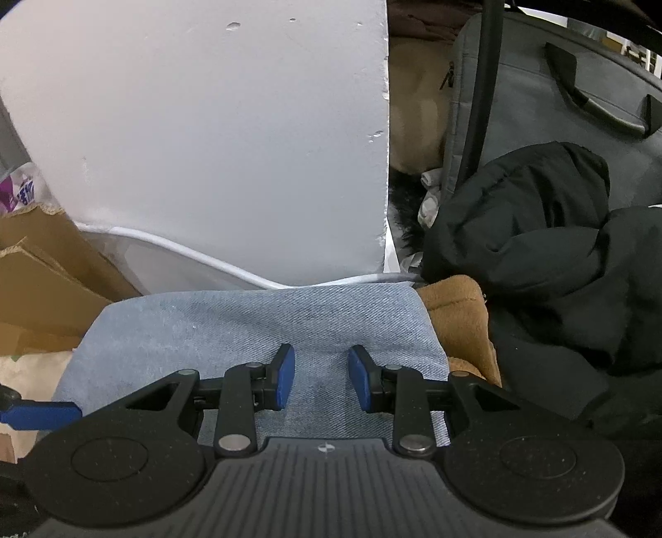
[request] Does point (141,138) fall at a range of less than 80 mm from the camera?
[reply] no
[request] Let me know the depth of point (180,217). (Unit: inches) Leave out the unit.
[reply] 7.4
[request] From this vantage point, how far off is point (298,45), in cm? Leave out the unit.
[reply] 11.5
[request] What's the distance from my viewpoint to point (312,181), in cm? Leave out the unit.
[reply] 17.9
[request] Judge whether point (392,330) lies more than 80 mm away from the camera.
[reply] yes
